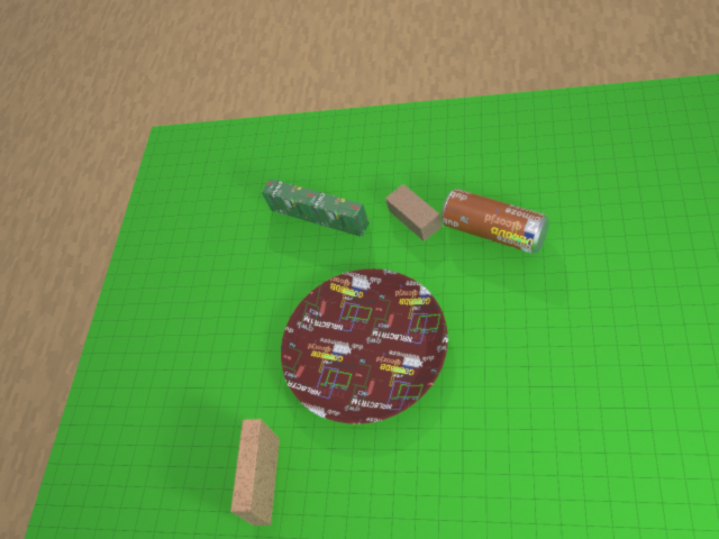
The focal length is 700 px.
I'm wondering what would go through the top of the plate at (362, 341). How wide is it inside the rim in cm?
20.9
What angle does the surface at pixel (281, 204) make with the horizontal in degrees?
90
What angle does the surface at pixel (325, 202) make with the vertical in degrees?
89
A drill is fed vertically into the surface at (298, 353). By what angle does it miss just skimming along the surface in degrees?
57
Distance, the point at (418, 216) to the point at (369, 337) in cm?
18.1
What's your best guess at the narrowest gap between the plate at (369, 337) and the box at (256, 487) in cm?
4.8
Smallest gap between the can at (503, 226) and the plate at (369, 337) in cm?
9.1
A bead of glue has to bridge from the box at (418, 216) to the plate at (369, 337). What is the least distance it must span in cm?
6.7
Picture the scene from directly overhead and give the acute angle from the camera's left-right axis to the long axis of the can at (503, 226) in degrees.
29
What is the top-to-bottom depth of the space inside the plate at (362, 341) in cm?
1.7
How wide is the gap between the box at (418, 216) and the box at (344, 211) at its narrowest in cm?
3.3
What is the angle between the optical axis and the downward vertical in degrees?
34
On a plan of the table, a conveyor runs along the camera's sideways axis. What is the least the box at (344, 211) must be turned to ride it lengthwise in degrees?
26
